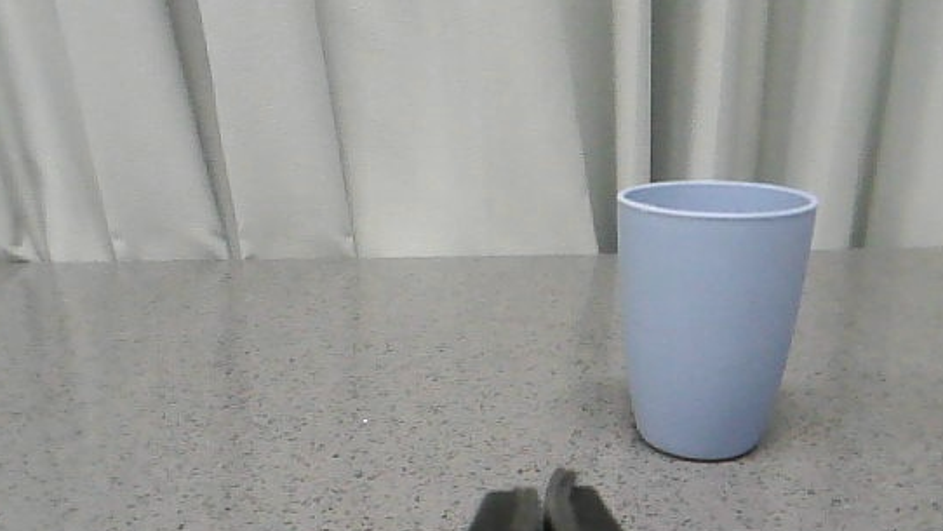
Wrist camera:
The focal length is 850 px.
Okay, and how long is the cup?
12.1 cm.
how wide the cup is?
6.8 cm.
Quick one: depth of the cup?
31.1 cm.
